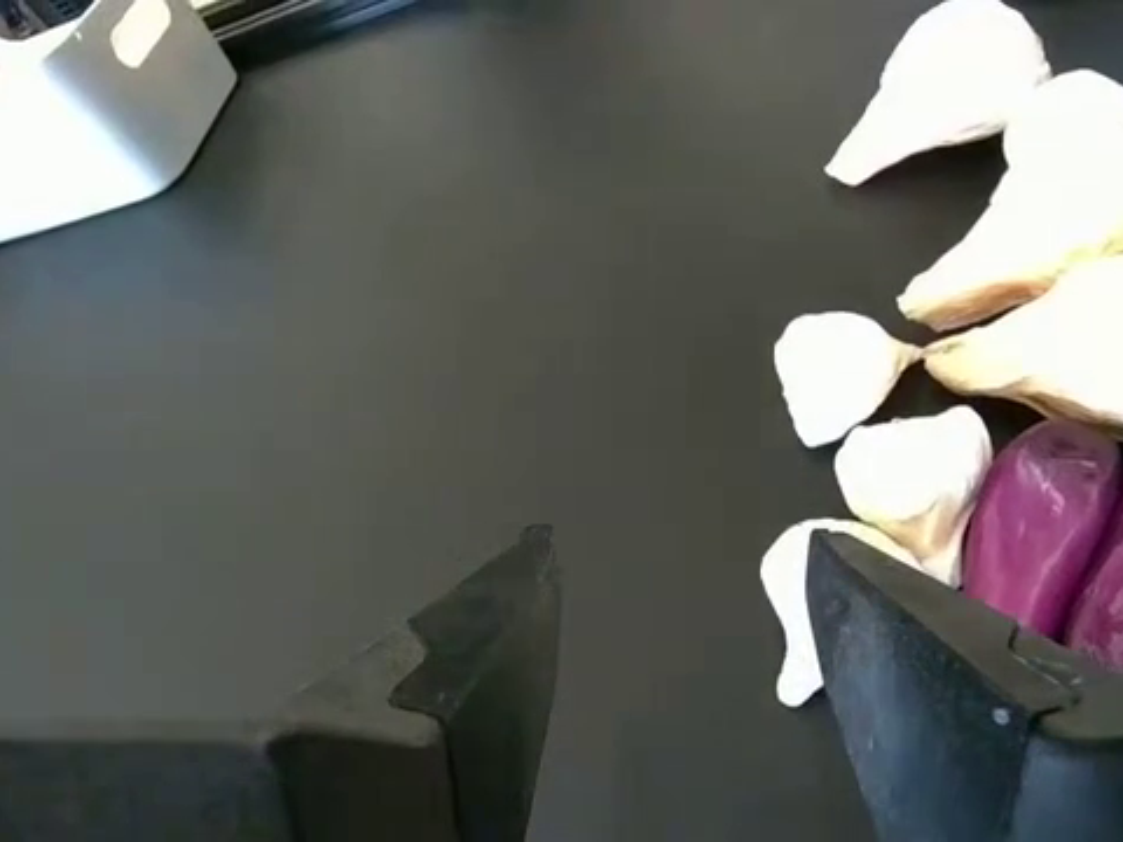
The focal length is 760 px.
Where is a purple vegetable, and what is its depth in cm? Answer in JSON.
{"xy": [1049, 489], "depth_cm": 14.4}
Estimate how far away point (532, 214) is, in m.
0.298
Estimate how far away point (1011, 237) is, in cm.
18.3
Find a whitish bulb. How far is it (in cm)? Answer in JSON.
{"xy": [967, 66], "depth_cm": 21.9}
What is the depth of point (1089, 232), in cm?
17.0
